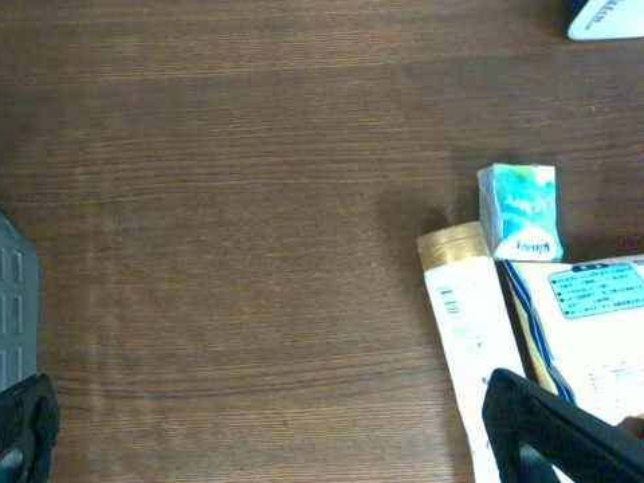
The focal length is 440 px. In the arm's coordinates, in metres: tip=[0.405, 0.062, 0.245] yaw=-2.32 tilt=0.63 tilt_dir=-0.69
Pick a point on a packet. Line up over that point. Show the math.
Packet: pixel (608, 310)
Spot straight below the gripper: (286, 339)
Offset right in the image ≈ 0.223 m
Offset up in the image ≈ 0.023 m
Image right, in the arm's axes = (cos(yaw), sin(yaw)) = (cos(-2.32), sin(-2.32)) = (-0.681, -0.732)
Image up, in the arm's axes = (-sin(yaw), cos(yaw)) = (0.732, -0.681)
Move = offset right * image right + offset up * image up = 0.223 * (-0.681, -0.732) + 0.023 * (0.732, -0.681) = (-0.135, -0.179) m
New position = tip + move = (0.405, 0.062) + (-0.135, -0.179) = (0.270, -0.117) m
Length of the move = sqrt((-0.135)^2 + (-0.179)^2) = 0.224 m
Lined up to begin with (within 0.02 m)? 0.224 >= 0.02, so no
